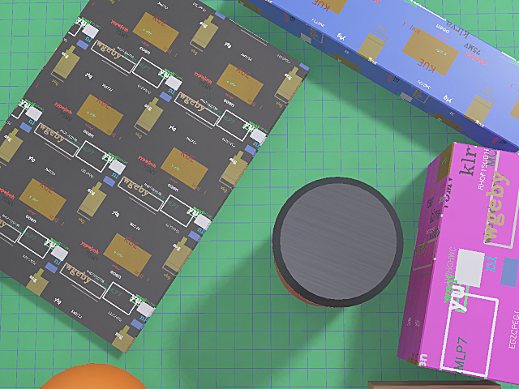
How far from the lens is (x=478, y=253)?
44.4 centimetres

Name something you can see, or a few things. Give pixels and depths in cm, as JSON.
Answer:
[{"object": "can", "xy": [336, 242], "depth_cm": 40.4}]

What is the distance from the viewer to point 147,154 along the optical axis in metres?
0.527

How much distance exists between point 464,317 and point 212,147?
19.2 centimetres

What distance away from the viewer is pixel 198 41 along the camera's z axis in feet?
1.760

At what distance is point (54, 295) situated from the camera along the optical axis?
0.517 meters

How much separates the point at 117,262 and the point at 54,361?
0.076 metres

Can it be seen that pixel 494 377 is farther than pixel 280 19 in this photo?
No

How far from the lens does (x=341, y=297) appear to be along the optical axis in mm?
401

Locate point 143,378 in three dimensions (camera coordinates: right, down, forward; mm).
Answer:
(-74, 117, 518)

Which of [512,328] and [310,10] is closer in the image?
[512,328]

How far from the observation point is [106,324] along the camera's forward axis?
513 mm

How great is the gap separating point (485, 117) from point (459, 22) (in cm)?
8.2

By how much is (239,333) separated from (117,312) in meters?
0.078

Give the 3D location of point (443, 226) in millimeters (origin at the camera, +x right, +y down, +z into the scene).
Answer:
(101, 18, 447)

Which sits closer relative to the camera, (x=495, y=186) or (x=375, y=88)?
(x=495, y=186)

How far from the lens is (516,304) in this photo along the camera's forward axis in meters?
0.440

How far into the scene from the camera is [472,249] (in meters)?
0.444
